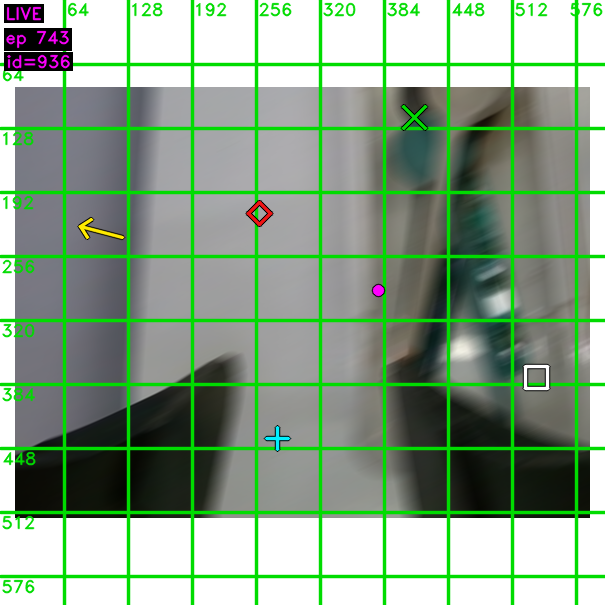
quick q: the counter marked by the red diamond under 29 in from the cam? yes
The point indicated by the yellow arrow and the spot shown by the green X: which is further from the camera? point indicated by the yellow arrow
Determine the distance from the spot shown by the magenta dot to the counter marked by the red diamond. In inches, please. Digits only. 5.0
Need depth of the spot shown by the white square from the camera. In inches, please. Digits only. 8.6
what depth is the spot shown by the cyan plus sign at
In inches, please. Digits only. 10.7
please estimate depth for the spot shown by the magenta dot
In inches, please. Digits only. 8.7
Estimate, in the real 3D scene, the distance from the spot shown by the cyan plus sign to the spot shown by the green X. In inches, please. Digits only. 8.3
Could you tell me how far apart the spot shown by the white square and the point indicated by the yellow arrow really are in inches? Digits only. 12.7
